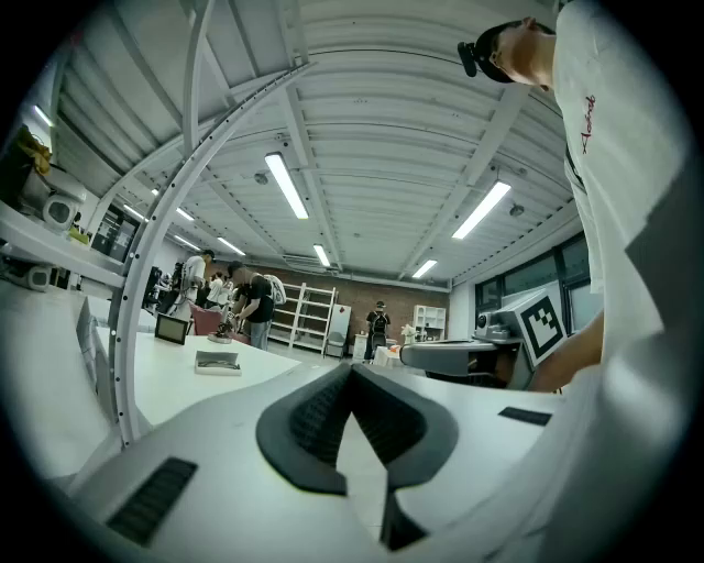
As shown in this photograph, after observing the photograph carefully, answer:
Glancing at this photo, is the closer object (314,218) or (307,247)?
(314,218)

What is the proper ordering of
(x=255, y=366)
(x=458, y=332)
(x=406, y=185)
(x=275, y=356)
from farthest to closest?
(x=458, y=332)
(x=406, y=185)
(x=275, y=356)
(x=255, y=366)

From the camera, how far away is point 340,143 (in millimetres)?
1561

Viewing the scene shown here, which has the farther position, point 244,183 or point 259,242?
point 259,242

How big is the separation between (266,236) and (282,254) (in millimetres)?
877

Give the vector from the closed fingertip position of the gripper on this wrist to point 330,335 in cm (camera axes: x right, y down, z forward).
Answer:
(-55.0, 145.3, 425.2)

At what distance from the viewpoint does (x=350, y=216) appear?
2.888 metres

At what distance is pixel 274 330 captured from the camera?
15.415 ft

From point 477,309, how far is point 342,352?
4.020 metres

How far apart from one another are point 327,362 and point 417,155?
4243 mm

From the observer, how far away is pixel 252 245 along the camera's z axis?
489.4 cm

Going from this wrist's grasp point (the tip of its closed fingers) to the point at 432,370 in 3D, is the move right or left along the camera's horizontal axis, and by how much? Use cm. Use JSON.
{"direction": "right", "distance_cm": 8.4}

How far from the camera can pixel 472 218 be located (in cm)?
182.8

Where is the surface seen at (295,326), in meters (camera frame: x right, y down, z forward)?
(-1.610, 1.329, 4.624)

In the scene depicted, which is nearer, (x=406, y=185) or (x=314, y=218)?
(x=406, y=185)

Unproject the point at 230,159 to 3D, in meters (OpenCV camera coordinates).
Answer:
(-1.757, -1.774, 1.789)

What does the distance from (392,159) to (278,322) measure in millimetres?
4902

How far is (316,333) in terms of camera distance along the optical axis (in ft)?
15.012

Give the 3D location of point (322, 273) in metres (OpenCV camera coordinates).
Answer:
(-0.861, -0.233, 5.110)

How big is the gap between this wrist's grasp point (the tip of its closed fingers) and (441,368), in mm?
112

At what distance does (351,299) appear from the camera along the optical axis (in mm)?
4950

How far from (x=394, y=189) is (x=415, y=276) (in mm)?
2592

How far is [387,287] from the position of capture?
501.4 cm

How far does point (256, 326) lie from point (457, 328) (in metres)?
5.053

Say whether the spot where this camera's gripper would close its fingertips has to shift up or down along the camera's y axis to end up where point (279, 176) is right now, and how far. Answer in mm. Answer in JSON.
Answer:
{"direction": "up", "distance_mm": 1303}

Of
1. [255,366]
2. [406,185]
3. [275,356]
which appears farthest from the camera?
[406,185]

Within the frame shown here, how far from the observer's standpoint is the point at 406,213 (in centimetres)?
256.0
